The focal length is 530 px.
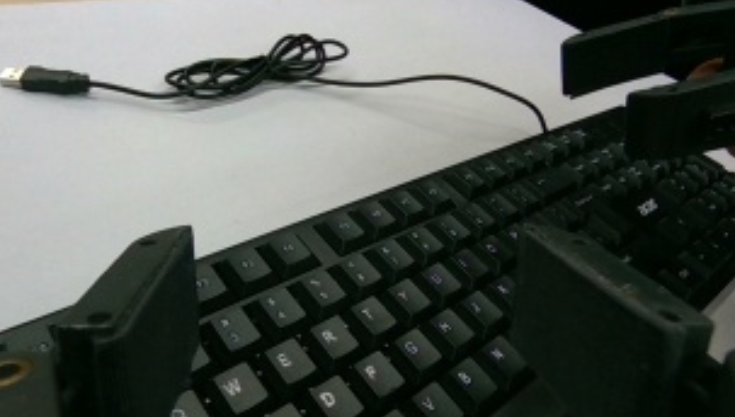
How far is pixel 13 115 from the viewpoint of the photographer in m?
0.254

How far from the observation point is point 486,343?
0.207m

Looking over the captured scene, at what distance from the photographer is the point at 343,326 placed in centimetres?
18.8

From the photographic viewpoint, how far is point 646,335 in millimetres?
74

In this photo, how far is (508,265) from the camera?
238mm

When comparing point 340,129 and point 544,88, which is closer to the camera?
point 340,129

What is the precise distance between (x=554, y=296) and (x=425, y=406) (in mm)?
93

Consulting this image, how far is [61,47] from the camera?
0.314 metres

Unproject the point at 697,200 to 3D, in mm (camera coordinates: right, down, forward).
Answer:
(194, -5, 331)

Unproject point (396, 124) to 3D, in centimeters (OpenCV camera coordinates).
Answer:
(1.8, -5.4, 34.6)

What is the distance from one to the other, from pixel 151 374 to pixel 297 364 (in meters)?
0.097

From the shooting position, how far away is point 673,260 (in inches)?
10.89

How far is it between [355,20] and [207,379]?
37.9 centimetres

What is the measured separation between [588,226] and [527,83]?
0.676 ft

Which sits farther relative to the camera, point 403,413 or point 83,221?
point 83,221

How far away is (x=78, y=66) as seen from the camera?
30.3cm

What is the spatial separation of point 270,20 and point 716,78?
33.0 cm

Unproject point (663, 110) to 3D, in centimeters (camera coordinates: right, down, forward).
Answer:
(9.2, -3.1, 17.6)

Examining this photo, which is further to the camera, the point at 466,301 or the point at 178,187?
the point at 178,187

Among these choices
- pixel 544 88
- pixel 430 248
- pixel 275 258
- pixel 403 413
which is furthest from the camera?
pixel 544 88

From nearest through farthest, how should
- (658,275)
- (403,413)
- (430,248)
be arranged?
1. (403,413)
2. (430,248)
3. (658,275)

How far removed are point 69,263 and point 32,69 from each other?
0.142 m

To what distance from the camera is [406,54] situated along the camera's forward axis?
43.6cm
